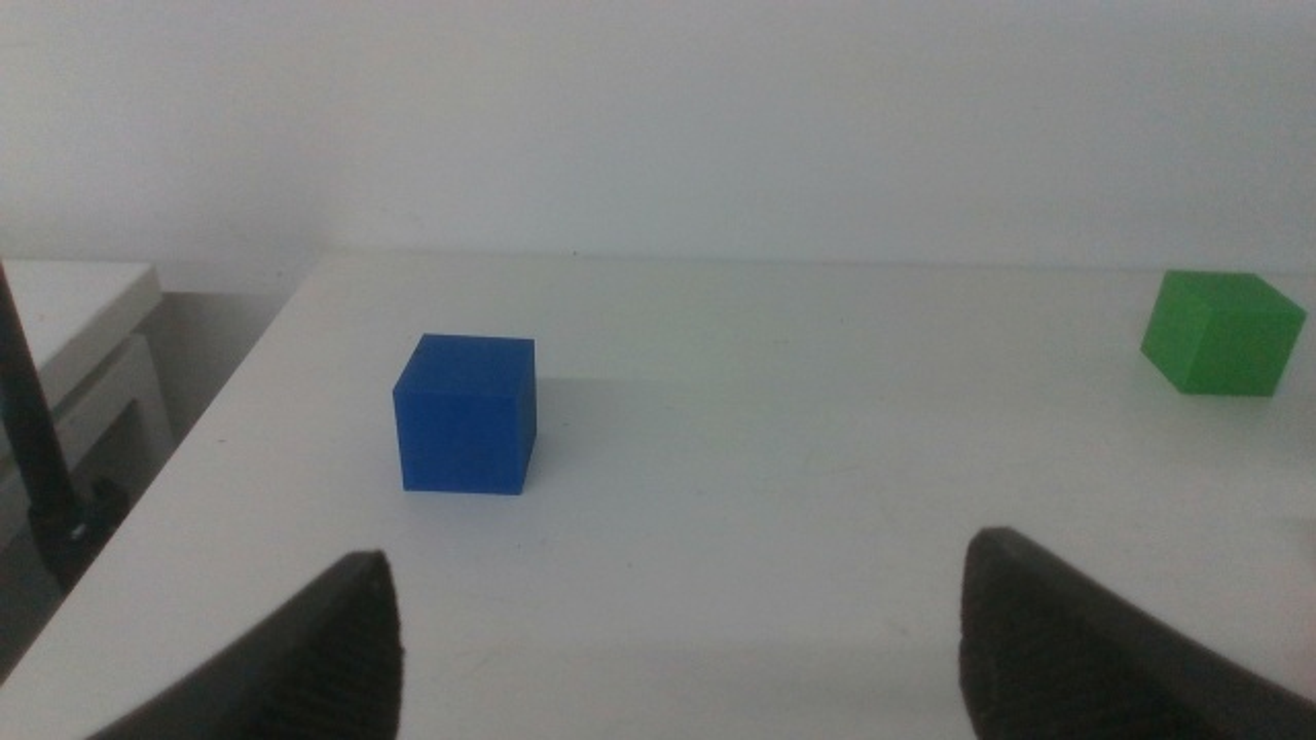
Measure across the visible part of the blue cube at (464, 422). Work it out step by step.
True size ≈ 6.8 cm
Opposite edges: (464, 338), (464, 490)
Size in pixels = 490 − 338 = 152 px
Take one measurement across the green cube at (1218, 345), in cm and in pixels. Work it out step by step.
True size ≈ 7.2 cm
Opposite edges: (1203, 394), (1241, 274)
Size in pixels = √((1241 − 1203)² + (394 − 274)²) = 126 px
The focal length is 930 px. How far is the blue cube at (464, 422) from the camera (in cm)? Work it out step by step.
Distance = focal length × true size ÷ size in pixels = 930 × 6.8 ÷ 152 = 41.6 cm
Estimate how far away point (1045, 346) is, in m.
0.549
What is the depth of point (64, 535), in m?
0.459
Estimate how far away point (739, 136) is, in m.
0.610
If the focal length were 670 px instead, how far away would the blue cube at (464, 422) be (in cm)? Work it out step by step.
Distance = focal length × true size ÷ size in pixels = 670 × 6.8 ÷ 152 = 30.0 cm
